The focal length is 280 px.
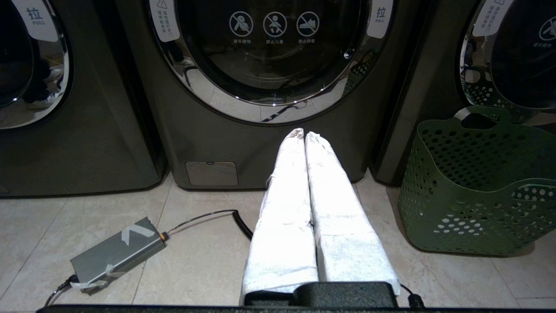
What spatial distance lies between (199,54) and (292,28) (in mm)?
223

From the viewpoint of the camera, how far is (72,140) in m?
0.803

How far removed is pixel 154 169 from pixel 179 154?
14.3 cm

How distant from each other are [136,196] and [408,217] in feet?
2.872

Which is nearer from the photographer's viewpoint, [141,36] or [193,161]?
[141,36]

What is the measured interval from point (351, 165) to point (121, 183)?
76.5cm

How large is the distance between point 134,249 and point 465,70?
97.5 cm

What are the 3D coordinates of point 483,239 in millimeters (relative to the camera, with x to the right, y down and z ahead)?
(545, 214, 750)

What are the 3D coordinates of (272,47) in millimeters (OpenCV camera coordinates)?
(-12, -261, 669)

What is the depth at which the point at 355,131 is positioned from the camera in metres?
0.857

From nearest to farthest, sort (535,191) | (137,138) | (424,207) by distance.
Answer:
(535,191), (424,207), (137,138)

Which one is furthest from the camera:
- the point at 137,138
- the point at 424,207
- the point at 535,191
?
the point at 137,138

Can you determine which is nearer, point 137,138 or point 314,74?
point 314,74

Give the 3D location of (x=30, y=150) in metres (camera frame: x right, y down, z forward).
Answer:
(-0.705, -0.023, 0.811)

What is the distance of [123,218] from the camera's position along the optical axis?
904 millimetres

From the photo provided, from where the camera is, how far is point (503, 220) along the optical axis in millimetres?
677

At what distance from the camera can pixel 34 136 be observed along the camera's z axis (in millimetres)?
780

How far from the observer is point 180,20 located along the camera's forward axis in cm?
60.6

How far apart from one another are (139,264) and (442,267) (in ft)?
2.797

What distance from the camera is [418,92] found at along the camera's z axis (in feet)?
2.539

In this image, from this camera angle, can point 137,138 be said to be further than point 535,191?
Yes

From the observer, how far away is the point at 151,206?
940mm

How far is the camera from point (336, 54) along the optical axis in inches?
27.24
